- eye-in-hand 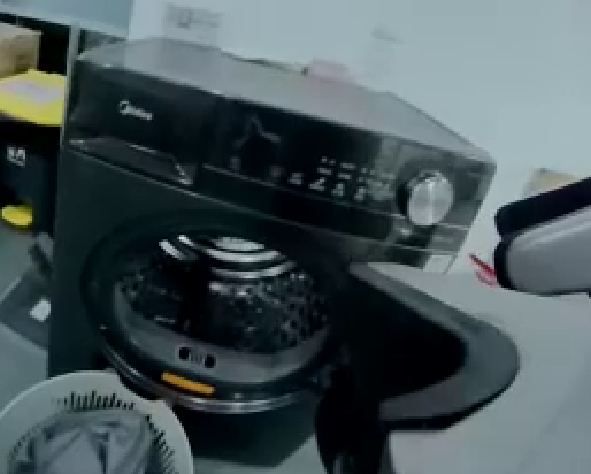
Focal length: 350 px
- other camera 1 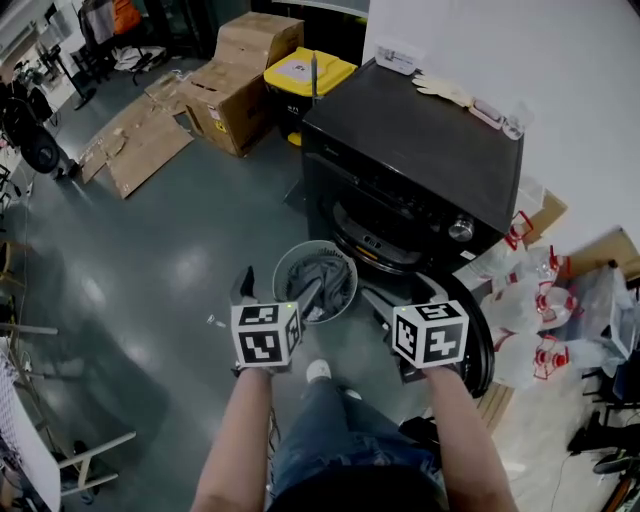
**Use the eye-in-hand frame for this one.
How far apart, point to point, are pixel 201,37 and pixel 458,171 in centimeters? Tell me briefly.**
I'd say 57.3 centimetres.

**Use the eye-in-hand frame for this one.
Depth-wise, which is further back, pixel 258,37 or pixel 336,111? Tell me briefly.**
Pixel 258,37 is farther.

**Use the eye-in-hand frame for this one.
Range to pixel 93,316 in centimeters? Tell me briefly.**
Pixel 93,316 sits about 59.0 centimetres away.

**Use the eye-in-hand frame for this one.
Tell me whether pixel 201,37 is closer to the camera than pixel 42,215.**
Yes.

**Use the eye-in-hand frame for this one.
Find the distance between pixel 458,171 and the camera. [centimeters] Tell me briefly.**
Pixel 458,171 sits about 46.7 centimetres away.

